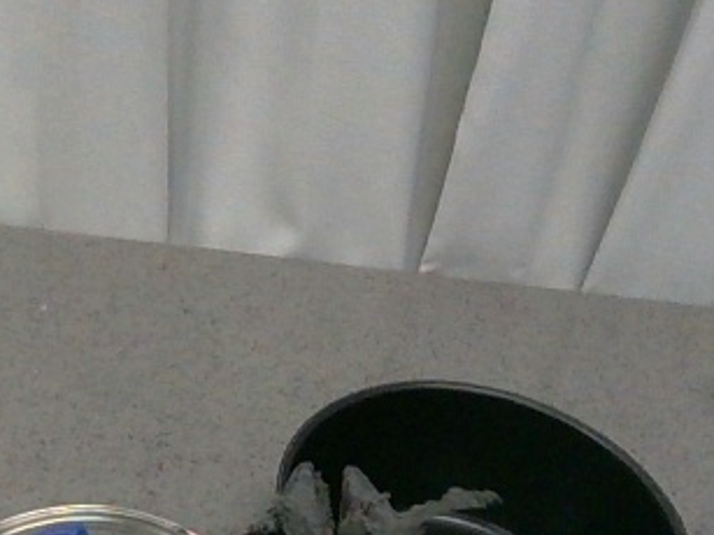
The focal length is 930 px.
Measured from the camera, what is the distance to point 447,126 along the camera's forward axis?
2.227 ft

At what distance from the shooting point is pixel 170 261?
2.293ft

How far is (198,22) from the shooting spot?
25.53 inches

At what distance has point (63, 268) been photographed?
668mm

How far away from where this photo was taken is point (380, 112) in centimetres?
66.0

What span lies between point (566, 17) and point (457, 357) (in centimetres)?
23.0

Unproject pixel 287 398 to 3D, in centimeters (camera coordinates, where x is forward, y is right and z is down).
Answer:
(57.3, -4.4, 8.2)

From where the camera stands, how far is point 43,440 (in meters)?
0.505

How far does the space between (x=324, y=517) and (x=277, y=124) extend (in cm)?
60.7

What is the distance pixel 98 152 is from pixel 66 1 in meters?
0.111

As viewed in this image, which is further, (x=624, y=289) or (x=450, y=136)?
(x=624, y=289)

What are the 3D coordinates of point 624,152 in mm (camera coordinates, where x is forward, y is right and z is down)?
(694, 187, -80)

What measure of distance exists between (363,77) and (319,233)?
0.128 meters

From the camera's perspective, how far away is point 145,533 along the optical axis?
45.1 centimetres

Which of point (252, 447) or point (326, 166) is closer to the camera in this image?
point (252, 447)

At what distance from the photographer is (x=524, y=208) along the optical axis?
27.69 inches

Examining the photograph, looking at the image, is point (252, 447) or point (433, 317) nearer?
point (252, 447)

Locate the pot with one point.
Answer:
(510, 510)
